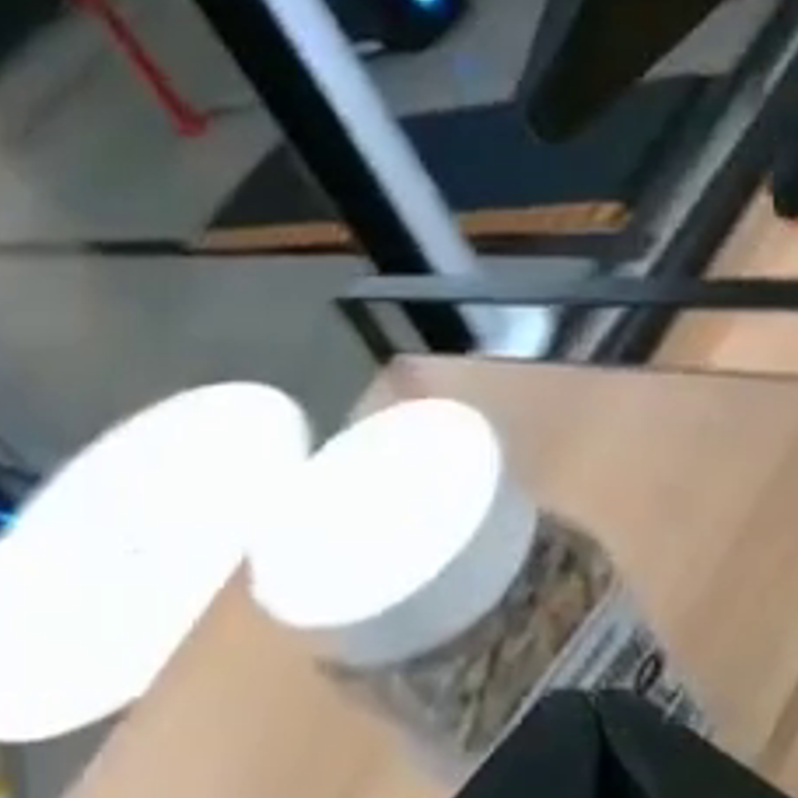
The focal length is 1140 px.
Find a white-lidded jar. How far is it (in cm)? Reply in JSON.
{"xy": [460, 600], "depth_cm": 16.3}
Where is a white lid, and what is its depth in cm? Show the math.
Position in the image: (390, 547)
Edges: (275, 616), (502, 465)
Span in the image = √((502 - 275)² + (616 - 465)²) = 273 px
True span ≈ 4.1 cm
Depth = focal length × true span / span in the image = 1140 × 4.1 / 273 = 17.1 cm
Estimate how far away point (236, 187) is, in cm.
328.3
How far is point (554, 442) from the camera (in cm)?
33.4
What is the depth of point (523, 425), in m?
0.347
